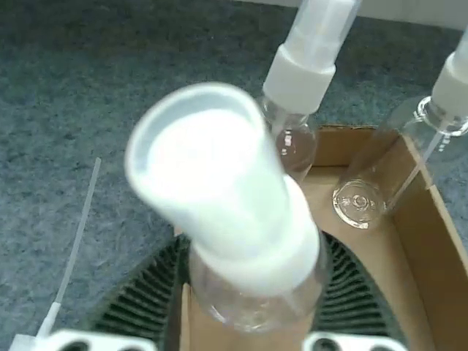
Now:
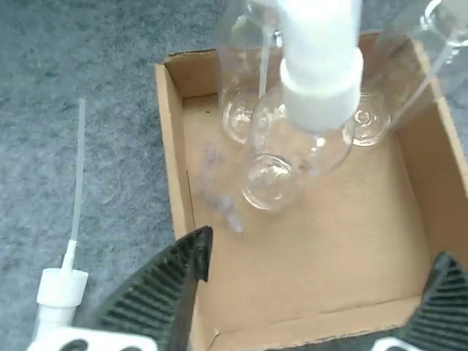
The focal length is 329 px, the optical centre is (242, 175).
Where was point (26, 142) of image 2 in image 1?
[29, 197]
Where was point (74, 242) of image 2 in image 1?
[57, 305]
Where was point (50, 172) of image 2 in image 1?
[47, 228]
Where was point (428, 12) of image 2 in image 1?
[420, 107]
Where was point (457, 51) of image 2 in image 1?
[448, 141]
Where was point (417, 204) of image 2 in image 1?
[418, 293]
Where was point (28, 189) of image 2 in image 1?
[19, 245]
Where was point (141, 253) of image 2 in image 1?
hidden
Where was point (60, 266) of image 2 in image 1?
[35, 333]
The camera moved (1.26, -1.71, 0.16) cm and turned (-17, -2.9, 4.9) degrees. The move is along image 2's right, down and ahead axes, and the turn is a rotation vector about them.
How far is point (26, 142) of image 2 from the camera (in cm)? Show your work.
Match in image 1: (29, 197)
Lens distortion: small
Without the rotation = (29, 197) rotated by (17, 2.9, -4.9) degrees = (47, 116)
Shift in y = 116 - 142 = -26 px
Pixels from centre = 116 - 175 = -59 px
Depth = (focal length * move down - pixels from centre * move ahead) / shift = (329 * (-1.71) - (-59) * 0.16) / (-26) = (-562.59 - (-9.44)) / (-26) = -553.15 / (-26) = 21.3 cm
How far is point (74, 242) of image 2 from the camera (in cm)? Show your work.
Match in image 1: (57, 305)
Lens distortion: small
Without the rotation = (57, 305) rotated by (17, 2.9, -4.9) degrees = (97, 212)
Shift in y = 212 - 242 = -30 px
Pixels from centre = 212 - 175 = 37 px
Depth = (focal length * move down - pixels from centre * move ahead) / shift = (329 * (-1.71) - 37 * 0.16) / (-30) = (-562.59 - 5.92) / (-30) = -568.51 / (-30) = 19.0 cm
